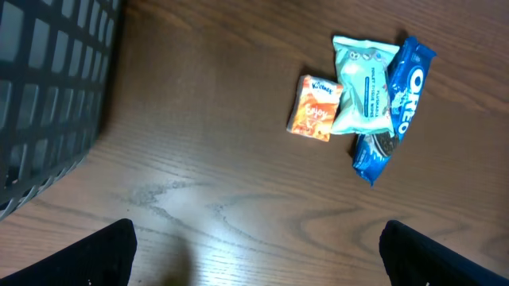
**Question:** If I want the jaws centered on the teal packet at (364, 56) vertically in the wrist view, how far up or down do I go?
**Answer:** Offset is 3.0 cm up.

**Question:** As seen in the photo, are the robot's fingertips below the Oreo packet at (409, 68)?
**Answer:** Yes.

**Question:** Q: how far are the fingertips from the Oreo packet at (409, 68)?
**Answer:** My estimate: 32.6 cm.

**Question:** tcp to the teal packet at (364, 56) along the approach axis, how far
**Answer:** About 25.4 cm along the axis.

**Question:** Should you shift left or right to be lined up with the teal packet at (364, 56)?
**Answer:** My answer: right.

